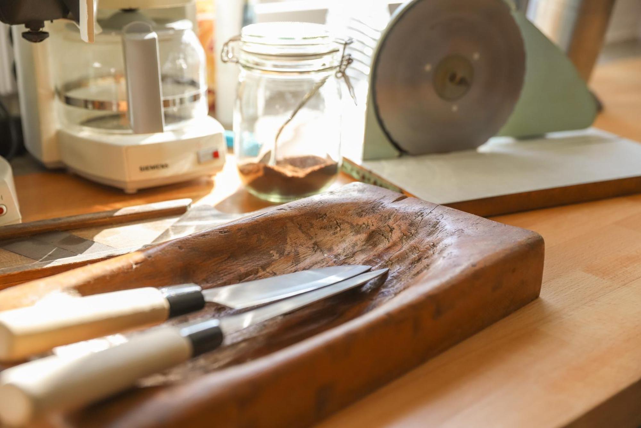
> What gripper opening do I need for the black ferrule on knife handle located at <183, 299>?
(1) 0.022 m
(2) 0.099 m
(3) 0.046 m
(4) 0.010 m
1
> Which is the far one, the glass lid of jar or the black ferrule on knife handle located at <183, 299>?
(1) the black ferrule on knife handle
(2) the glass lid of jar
2
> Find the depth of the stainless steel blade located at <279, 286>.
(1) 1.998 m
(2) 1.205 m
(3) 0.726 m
3
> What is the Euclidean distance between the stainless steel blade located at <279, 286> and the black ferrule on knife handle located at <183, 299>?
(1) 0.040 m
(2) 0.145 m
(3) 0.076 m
3
